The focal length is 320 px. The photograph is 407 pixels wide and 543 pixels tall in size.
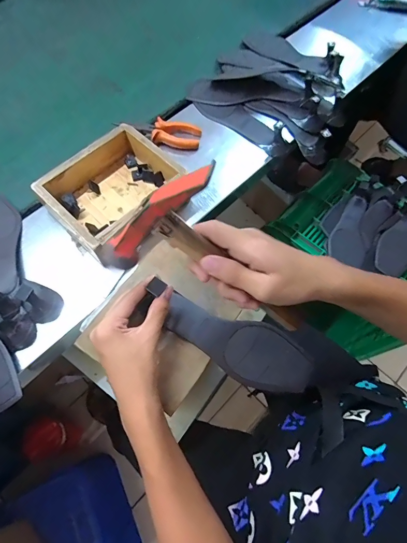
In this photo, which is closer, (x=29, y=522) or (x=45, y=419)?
(x=29, y=522)

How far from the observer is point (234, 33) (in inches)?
27.35

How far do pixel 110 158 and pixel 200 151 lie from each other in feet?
0.52

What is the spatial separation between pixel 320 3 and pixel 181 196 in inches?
35.26

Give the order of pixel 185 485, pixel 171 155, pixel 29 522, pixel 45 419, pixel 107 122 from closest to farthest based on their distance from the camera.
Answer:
pixel 185 485, pixel 171 155, pixel 107 122, pixel 29 522, pixel 45 419

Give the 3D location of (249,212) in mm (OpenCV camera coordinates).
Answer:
(210, -269, 1470)

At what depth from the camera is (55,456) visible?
34.12 inches

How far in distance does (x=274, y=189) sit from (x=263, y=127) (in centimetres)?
64.6

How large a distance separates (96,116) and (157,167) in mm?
245

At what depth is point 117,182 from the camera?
0.53 meters

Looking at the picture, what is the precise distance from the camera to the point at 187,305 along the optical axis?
413mm

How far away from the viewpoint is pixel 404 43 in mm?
707

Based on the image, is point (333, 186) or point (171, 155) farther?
point (333, 186)

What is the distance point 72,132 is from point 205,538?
67.4 centimetres

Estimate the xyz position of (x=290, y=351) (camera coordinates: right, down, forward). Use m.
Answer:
(0.117, 0.108, 0.436)

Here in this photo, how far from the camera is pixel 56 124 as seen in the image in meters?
0.64

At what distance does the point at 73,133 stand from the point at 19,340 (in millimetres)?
421

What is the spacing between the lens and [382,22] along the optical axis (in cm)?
72.7

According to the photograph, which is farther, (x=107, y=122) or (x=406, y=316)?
(x=107, y=122)

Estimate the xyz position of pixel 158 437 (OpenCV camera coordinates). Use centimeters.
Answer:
(-4.5, 16.6, 32.5)

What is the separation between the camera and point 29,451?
842 millimetres

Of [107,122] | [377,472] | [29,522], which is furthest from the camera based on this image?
[29,522]

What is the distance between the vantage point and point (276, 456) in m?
0.42
